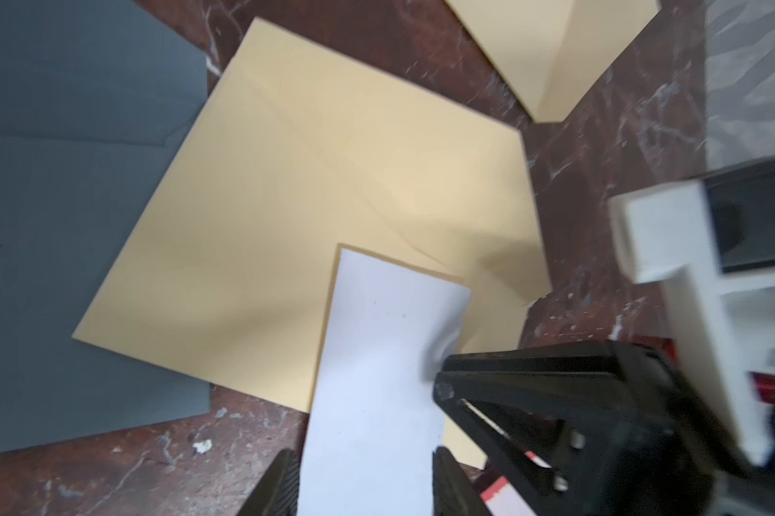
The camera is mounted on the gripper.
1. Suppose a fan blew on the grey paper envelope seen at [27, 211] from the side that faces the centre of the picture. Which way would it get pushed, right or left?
Left
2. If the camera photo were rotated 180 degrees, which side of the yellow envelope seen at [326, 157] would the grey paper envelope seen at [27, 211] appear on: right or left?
Right
